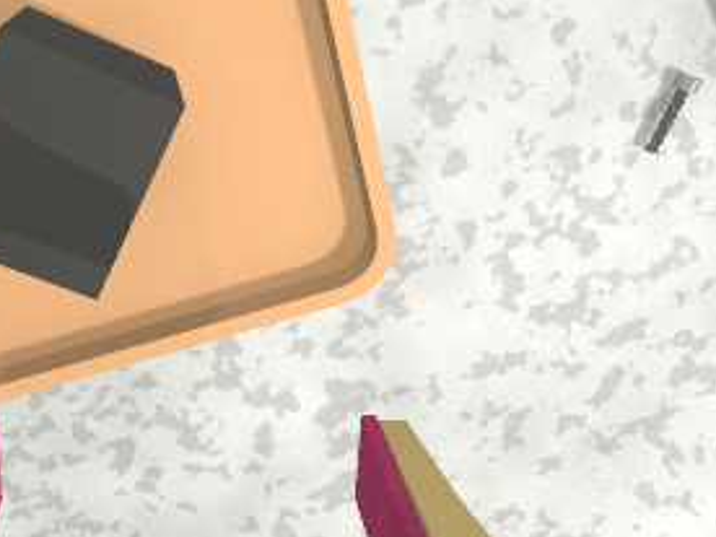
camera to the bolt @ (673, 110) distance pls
23.0 centimeters
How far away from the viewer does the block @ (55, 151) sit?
14.7 centimeters
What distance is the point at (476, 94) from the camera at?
21.7 centimeters
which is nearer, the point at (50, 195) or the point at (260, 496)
the point at (50, 195)
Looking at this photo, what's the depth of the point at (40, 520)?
23.7 centimeters
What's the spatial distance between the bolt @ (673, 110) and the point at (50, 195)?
16.8 centimeters
